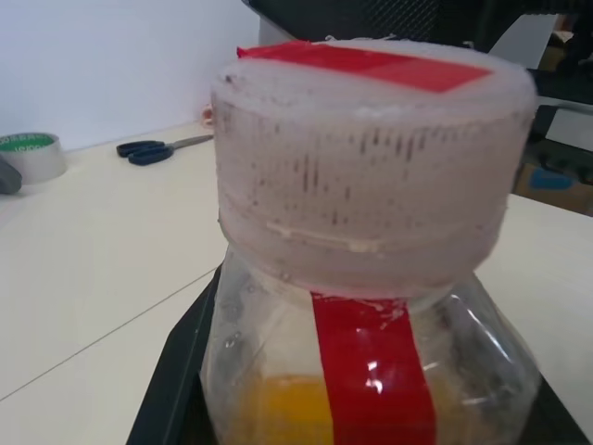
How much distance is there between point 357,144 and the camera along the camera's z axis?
6.5 centimetres

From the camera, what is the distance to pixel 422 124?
0.210 ft

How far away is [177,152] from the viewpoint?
2.026 ft

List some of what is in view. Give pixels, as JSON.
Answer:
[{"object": "small clear plastic bottle", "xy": [371, 278]}]

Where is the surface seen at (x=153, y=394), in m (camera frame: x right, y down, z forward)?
(-0.024, 0.029, 0.061)

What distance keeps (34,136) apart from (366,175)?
605 mm

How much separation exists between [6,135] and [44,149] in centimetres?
6.9

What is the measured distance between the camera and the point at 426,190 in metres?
0.070

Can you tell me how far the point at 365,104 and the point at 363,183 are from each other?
1.4 cm

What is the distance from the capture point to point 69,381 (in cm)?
25.3

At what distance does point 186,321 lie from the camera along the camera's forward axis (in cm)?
7.2

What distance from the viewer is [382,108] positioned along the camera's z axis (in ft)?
0.210

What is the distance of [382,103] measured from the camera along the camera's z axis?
0.211 ft

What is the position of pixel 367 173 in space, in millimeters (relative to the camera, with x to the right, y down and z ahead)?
(13, -10, 67)
